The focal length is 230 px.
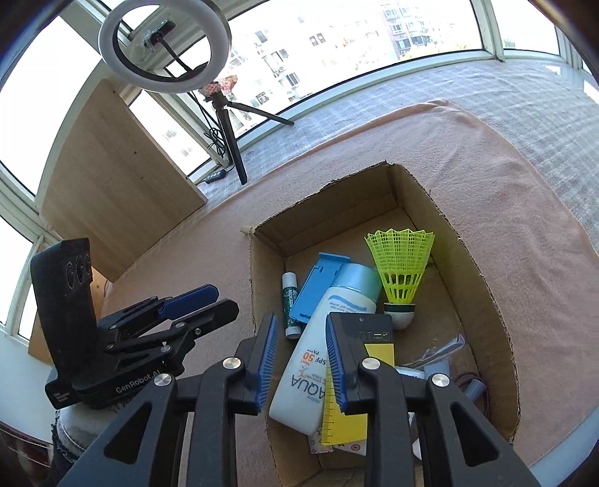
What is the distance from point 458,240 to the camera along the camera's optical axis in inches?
5.34

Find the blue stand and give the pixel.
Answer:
[318,288]

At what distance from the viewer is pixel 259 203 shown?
0.38 meters

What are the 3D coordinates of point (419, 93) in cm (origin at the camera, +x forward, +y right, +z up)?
(33.7, 24.4, 34.3)

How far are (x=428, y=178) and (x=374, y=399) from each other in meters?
0.27

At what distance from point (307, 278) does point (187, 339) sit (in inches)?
5.92

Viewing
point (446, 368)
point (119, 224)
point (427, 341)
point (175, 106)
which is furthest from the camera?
point (119, 224)

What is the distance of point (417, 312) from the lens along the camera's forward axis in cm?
18.4

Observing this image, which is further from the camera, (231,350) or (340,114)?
(340,114)

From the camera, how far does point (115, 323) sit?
0.15 metres

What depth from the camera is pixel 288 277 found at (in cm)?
24.6

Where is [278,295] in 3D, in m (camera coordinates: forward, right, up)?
(0.238, -0.023, -0.037)

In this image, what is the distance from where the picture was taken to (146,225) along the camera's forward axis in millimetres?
503

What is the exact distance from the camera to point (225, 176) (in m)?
0.51

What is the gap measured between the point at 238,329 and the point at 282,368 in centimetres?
10.8

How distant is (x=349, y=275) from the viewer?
7.59 inches

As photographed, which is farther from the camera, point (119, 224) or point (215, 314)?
point (119, 224)

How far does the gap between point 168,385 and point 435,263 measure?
0.22 m
